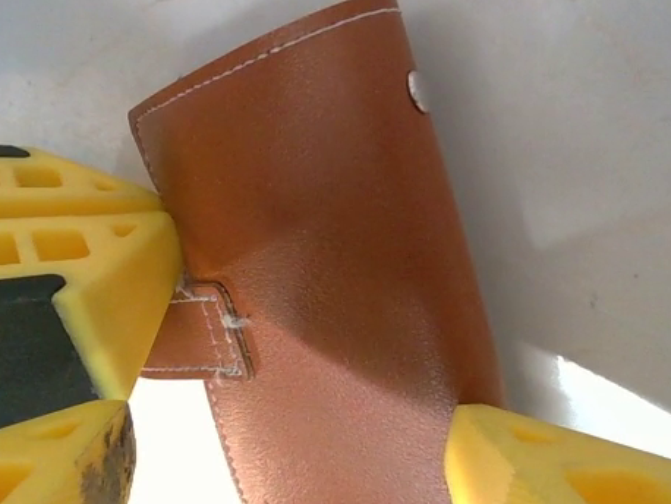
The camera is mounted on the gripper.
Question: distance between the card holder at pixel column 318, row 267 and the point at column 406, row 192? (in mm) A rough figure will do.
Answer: 21 mm

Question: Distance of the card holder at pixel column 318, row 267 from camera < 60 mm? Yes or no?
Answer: no

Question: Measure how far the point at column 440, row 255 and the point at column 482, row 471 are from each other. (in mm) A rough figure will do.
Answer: 33 mm

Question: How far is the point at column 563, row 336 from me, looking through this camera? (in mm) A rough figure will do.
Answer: 108 mm

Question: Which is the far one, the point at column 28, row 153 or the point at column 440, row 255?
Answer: the point at column 28, row 153

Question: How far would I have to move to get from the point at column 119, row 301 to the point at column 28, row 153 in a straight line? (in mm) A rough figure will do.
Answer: 55 mm

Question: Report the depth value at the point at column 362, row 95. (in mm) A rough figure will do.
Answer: 90 mm

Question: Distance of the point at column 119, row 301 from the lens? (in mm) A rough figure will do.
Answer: 104 mm

